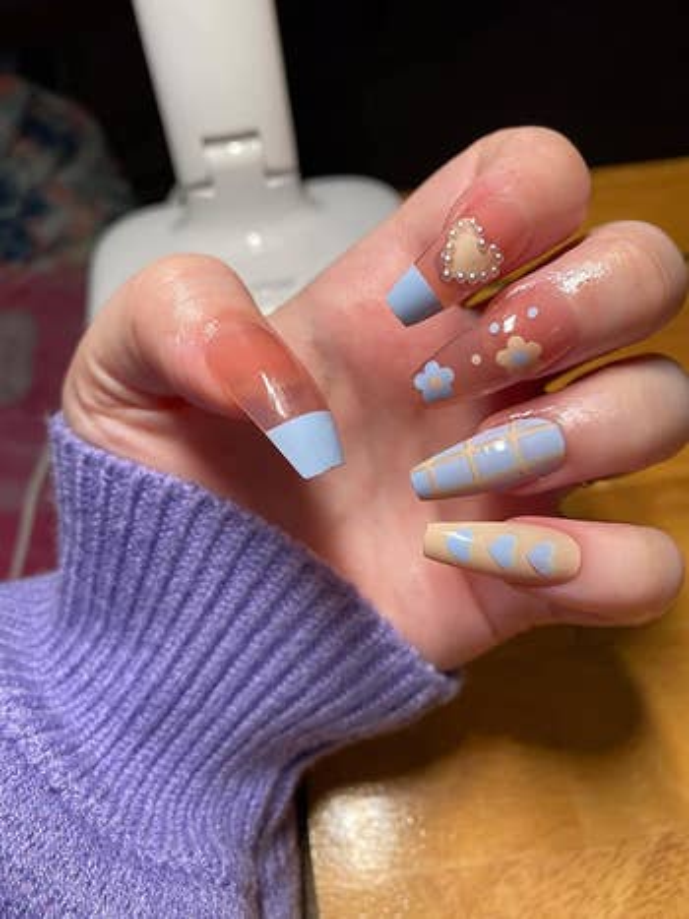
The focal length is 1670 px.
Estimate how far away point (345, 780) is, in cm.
28.0
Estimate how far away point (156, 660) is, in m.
0.277
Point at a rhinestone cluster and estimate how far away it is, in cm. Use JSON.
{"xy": [479, 246], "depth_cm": 23.2}
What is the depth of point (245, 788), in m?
0.281
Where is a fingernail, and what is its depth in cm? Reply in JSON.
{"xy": [274, 392], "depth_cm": 22.9}
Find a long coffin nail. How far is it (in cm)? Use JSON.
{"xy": [502, 347], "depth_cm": 23.4}
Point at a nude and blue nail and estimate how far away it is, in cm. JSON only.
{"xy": [493, 459], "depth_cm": 23.4}
